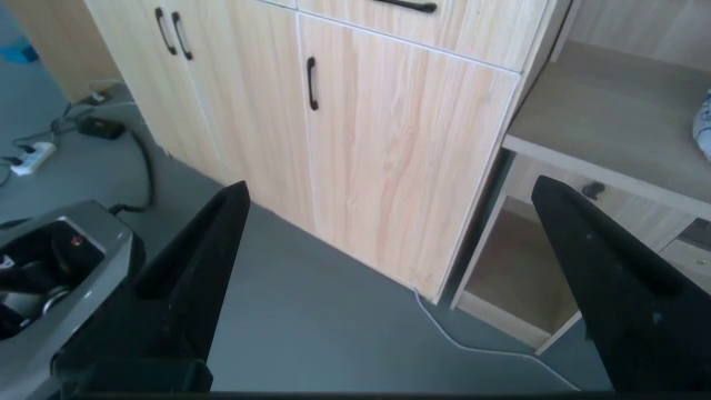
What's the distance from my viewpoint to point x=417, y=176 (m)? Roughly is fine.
0.75 metres
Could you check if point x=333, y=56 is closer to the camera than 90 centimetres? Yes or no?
Yes
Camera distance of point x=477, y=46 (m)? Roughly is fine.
0.53 metres
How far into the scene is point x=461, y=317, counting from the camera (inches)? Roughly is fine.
41 inches
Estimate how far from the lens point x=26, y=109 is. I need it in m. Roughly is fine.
1.64 metres
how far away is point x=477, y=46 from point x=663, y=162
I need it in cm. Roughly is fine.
34 centimetres
